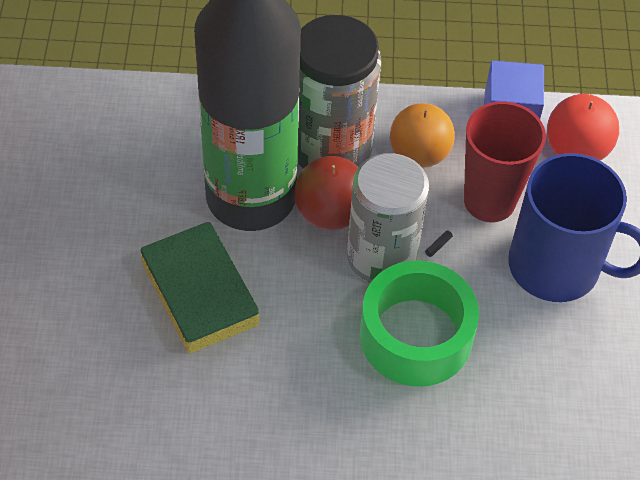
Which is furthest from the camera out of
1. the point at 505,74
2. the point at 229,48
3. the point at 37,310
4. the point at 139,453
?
the point at 505,74

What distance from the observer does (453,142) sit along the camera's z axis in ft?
4.25

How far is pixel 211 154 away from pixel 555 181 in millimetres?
314

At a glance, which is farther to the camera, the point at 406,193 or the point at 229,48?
the point at 406,193

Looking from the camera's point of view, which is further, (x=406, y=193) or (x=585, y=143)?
(x=585, y=143)

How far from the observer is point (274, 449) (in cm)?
114.5

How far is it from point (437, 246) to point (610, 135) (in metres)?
0.20

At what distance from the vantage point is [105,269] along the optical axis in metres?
1.24

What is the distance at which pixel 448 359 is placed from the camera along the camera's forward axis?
115.2cm

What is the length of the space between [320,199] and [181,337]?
17.9 cm

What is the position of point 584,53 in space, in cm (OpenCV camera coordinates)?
(52.4, -37.0, 264.2)

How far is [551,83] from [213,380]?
1.58 metres

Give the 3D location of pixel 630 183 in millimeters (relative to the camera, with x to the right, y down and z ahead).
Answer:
(306, -56, 1314)

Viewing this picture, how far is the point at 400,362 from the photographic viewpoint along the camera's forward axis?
1.15 metres

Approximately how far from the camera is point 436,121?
4.190 ft

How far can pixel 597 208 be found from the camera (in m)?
1.23

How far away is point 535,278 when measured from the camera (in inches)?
47.89

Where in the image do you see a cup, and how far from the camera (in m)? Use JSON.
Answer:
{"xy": [501, 142], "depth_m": 1.264}
